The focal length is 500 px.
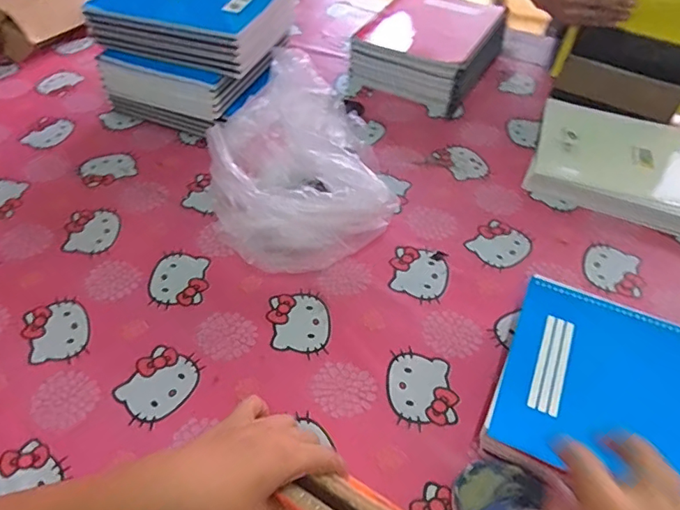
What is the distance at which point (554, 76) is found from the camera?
0.961 metres

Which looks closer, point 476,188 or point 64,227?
point 64,227

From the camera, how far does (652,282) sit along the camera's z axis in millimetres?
648

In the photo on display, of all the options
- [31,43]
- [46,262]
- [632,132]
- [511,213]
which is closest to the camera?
[46,262]

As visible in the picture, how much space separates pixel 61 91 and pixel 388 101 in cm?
59.9

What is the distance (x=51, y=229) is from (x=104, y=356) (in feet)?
0.760

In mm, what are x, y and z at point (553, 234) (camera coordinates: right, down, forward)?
(292, -28, 699)

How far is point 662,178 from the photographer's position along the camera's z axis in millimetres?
752

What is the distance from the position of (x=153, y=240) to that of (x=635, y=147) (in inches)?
28.48

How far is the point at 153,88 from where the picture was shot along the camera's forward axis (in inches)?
31.13

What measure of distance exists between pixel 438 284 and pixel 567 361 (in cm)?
18.0

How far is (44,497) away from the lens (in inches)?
11.86

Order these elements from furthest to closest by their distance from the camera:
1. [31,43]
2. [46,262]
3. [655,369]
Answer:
[31,43] > [46,262] > [655,369]

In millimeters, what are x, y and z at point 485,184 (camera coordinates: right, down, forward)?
(219, -106, 767)

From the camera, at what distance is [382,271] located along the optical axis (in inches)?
25.34

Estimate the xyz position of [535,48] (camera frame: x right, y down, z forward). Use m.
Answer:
(0.417, -0.441, 1.092)

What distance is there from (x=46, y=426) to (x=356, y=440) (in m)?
0.312

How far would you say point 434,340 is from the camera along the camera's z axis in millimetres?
581

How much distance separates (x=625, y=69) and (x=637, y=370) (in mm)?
608

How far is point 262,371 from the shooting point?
0.547m

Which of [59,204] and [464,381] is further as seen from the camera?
[59,204]

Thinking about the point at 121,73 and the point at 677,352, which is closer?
the point at 677,352

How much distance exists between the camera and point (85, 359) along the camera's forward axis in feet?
1.803
